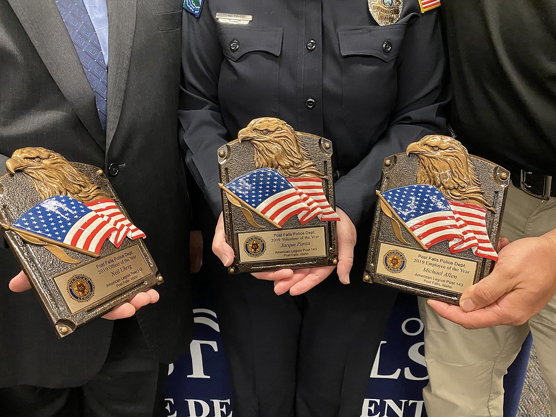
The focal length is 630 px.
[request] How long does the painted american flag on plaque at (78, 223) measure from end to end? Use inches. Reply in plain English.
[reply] Measured along its longest side, the painted american flag on plaque at (78, 223) is about 8.5 in.
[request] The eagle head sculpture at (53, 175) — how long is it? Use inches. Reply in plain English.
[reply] Based on the photo, the length of the eagle head sculpture at (53, 175) is estimated at 7.3 in.
